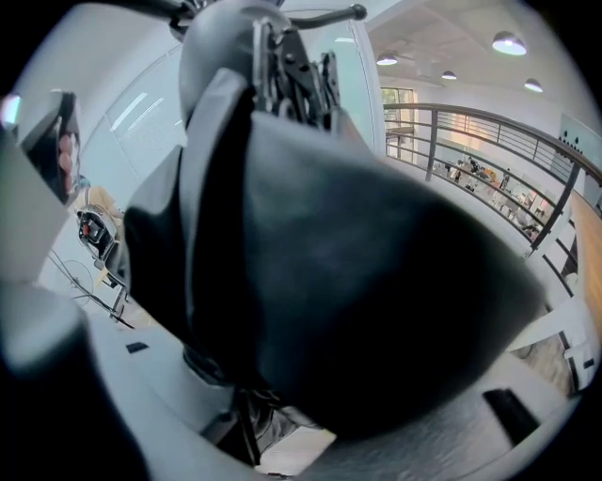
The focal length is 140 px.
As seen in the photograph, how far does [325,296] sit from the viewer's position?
6.8 centimetres

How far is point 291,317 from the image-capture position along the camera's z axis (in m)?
0.07

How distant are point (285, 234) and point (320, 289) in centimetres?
3.3

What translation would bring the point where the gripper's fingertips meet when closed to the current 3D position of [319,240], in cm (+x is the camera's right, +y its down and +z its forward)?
(1.5, -5.1, -3.9)

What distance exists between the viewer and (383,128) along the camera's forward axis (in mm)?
1445

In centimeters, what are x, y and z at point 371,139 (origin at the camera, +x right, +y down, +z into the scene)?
(94.2, -135.2, 163.2)

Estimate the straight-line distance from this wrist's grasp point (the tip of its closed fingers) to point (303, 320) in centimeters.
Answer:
3.5

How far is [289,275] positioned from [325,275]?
19mm

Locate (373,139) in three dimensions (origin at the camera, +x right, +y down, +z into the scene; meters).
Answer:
(0.975, -1.343, 1.611)

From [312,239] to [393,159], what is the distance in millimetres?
2322

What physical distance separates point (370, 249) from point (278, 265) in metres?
0.05

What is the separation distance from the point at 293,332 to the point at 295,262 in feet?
0.15

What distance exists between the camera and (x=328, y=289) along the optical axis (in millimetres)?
67

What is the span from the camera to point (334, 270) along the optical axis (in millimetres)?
66

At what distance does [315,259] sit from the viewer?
0.224ft

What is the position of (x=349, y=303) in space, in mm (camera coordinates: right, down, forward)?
(23, 34, 65)

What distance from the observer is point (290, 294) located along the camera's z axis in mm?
74

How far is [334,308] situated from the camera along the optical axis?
0.222 feet

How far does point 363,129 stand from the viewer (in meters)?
1.58

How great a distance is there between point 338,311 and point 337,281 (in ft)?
0.06
